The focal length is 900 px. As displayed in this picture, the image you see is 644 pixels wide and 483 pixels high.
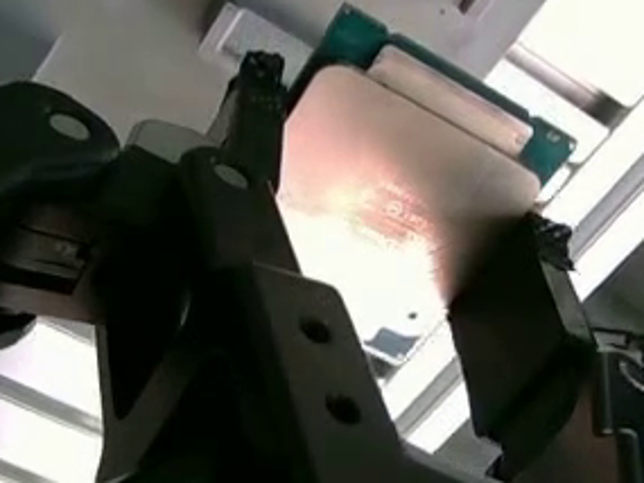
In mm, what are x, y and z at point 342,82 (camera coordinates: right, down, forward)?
(3, -23, 132)

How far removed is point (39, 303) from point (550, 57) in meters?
0.198

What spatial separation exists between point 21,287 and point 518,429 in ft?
0.235

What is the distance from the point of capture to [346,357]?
0.281 ft

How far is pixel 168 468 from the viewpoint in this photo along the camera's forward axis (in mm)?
76

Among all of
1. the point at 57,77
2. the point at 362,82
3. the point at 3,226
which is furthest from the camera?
the point at 57,77

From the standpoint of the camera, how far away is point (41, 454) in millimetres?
344

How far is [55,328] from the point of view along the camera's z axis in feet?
1.023

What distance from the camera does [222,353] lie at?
0.087 meters

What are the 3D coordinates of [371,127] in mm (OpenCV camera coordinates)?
(8, -17, 137)

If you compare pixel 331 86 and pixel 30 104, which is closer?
pixel 30 104

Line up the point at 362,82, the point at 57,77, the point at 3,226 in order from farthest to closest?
the point at 57,77 > the point at 362,82 > the point at 3,226

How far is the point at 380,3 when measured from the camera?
0.244m

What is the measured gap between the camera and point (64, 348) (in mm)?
316

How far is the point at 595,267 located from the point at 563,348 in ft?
0.609

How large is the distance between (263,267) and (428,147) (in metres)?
0.056

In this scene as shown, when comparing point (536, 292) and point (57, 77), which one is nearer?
point (536, 292)

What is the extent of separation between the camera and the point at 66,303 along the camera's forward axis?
105 millimetres

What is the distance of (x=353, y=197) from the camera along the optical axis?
0.471 ft

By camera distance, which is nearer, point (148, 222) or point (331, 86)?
point (148, 222)

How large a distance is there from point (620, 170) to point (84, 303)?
0.217 meters

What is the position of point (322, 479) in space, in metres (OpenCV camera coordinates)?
(0.000, 0.019, 0.070)

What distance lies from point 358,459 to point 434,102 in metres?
0.075
